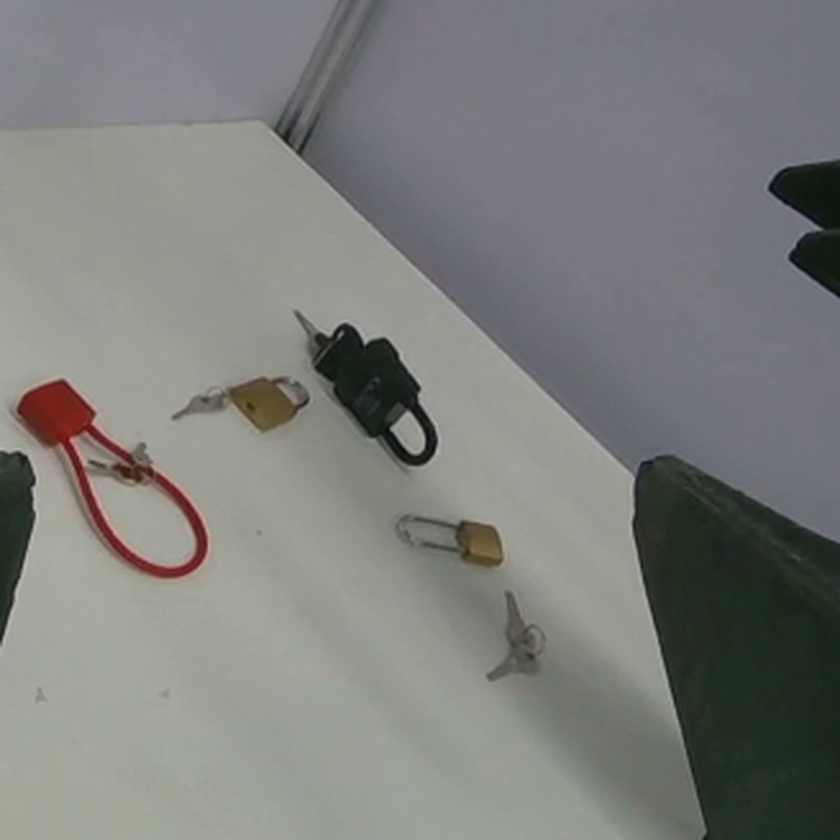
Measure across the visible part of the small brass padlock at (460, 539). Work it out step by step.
Physical size ≈ 7.2 cm
Edge pixels: (399, 528), (502, 548)
Apparent size = √((502 − 399)² + (548 − 528)²) = 105 px
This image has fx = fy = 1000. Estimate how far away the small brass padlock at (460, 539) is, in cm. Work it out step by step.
Distance = focal length × physical size / apparent size = 1000 × 7.2 / 105 = 68.6 cm
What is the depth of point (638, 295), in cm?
86.3
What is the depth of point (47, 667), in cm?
47.1
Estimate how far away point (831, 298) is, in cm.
77.0
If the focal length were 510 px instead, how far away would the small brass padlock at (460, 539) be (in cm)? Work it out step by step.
Distance = focal length × physical size / apparent size = 510 × 7.2 / 105 = 35.0 cm
